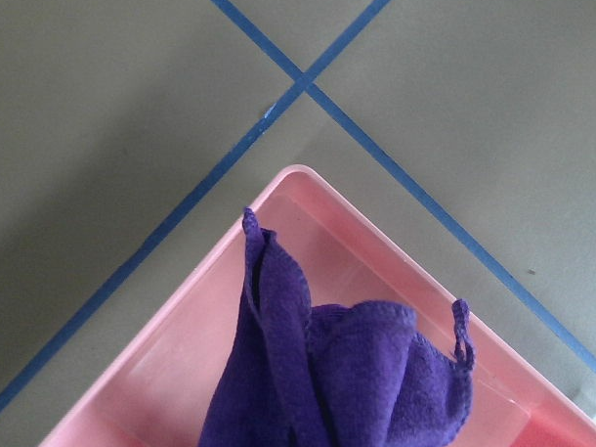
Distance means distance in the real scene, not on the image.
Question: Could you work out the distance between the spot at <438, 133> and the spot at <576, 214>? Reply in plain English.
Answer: Roughly 0.153 m.

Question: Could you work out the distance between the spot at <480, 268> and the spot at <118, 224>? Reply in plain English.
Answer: Roughly 0.307 m.

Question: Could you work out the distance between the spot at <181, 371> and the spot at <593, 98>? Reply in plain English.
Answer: Roughly 0.434 m.

